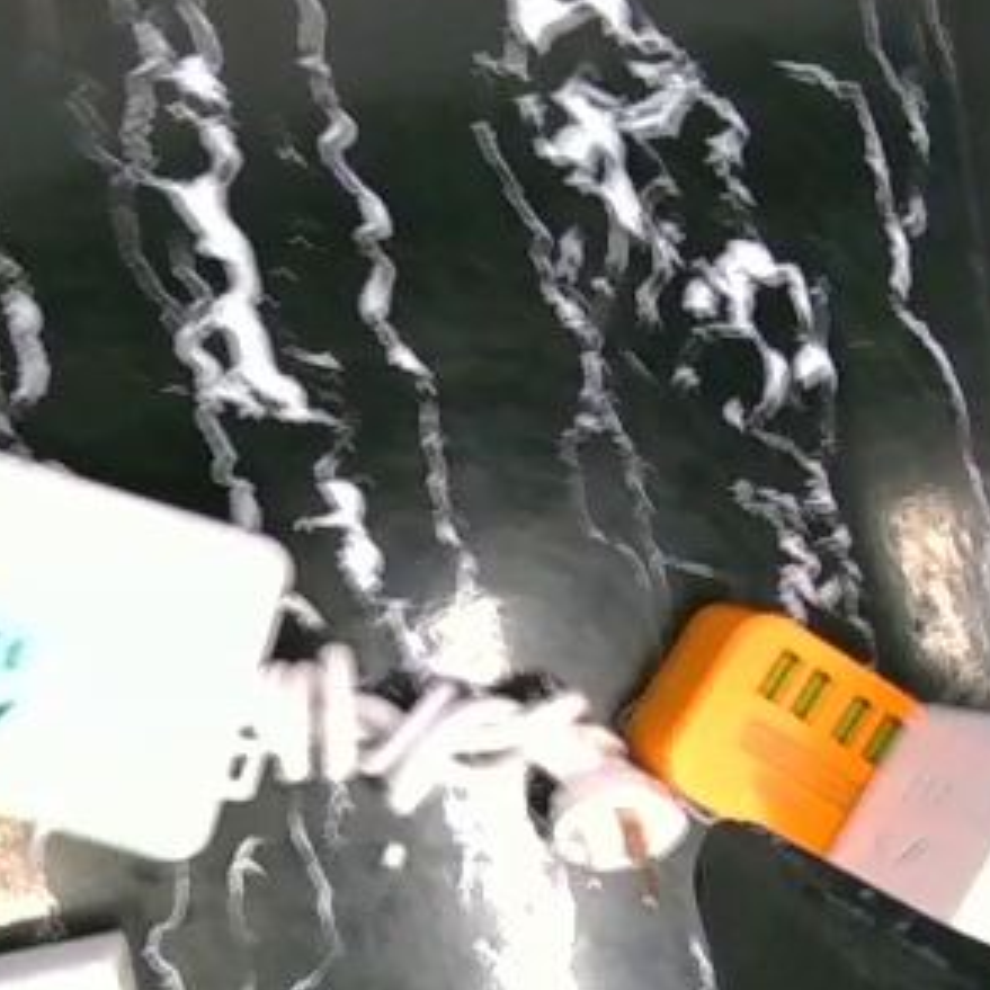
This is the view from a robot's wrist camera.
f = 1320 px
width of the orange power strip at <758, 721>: 5.6 cm.
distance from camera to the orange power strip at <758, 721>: 31.7 cm.
